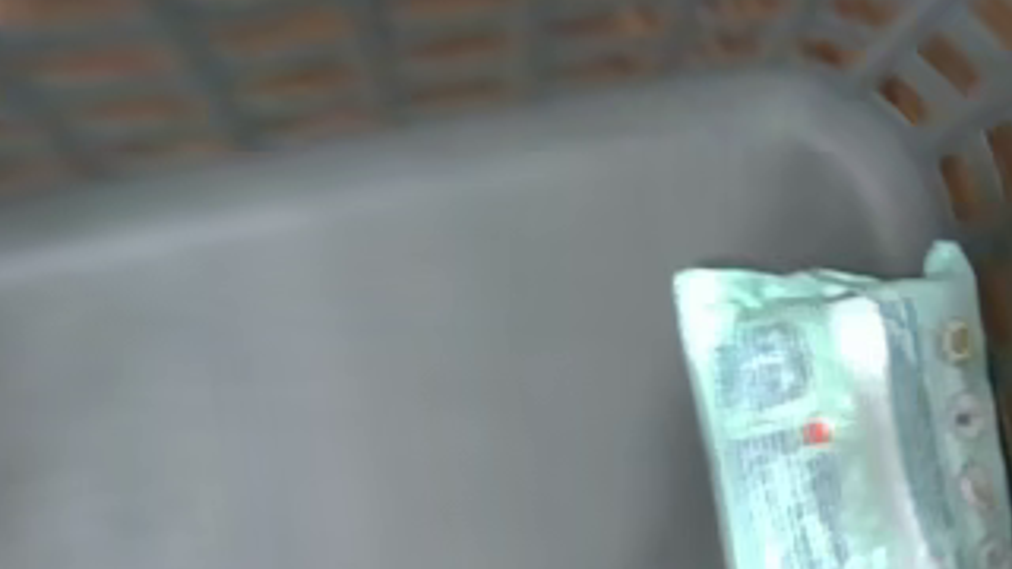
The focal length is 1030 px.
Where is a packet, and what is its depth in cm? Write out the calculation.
Position in the image: (836, 358)
Edge pixels: (721, 516), (1000, 459)
Size in the image = √((1000 - 721)² + (516 - 459)²) = 285 px
Physical size ≈ 7.5 cm
Depth = focal length × physical size / size in the image = 1030 × 7.5 / 285 = 27.1 cm
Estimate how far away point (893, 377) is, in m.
0.262
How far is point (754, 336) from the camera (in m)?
0.265
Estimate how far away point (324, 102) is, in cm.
24.2
